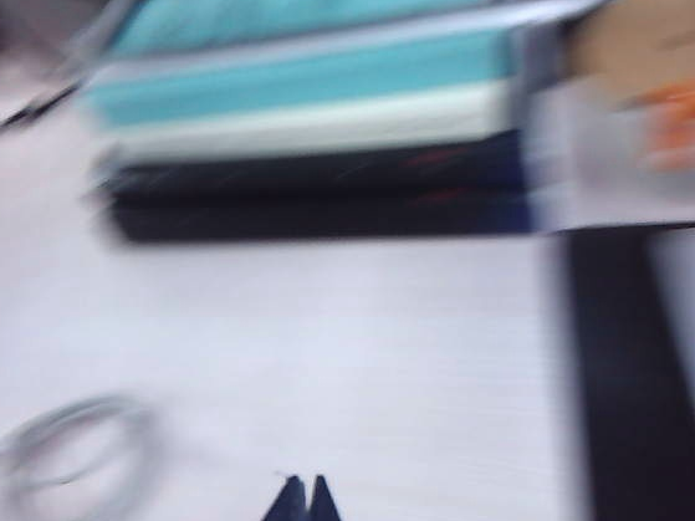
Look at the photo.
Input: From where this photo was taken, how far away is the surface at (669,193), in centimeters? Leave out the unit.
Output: 29.9
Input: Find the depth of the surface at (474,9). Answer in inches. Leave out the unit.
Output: 11.5
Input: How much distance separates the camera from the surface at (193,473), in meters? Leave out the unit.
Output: 0.292
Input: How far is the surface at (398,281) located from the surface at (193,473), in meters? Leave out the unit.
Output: 0.150
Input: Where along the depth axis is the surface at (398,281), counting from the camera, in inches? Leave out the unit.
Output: 13.0
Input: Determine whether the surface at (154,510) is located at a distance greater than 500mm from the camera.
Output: no
